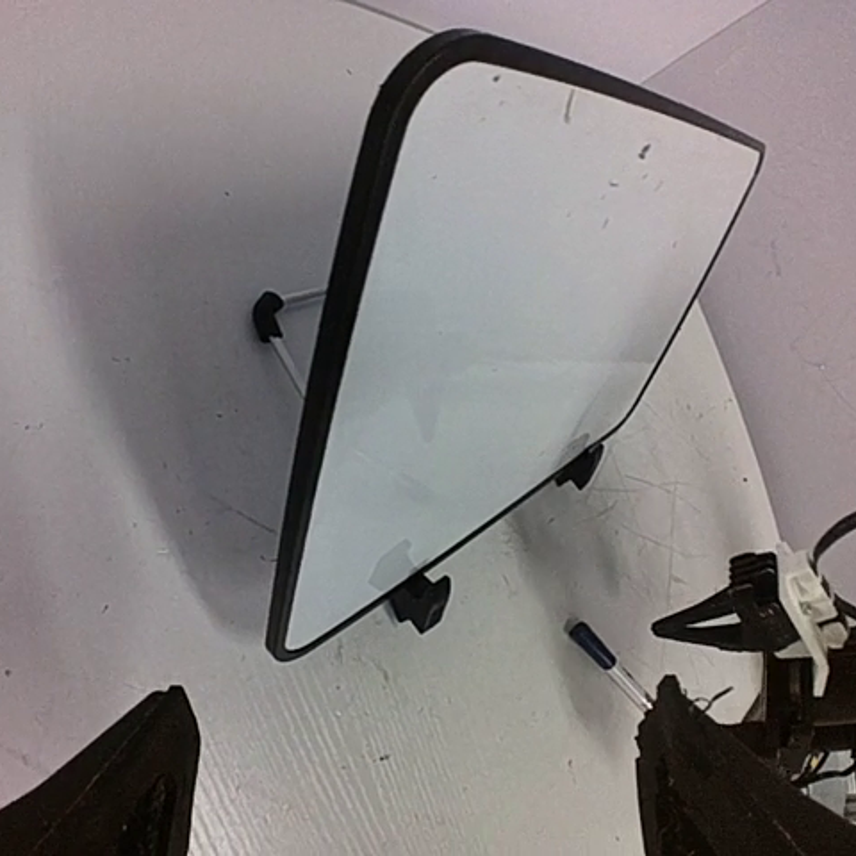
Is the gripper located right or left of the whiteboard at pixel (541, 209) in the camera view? left
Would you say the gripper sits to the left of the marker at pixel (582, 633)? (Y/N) Y
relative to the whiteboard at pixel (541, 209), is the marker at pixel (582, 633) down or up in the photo down
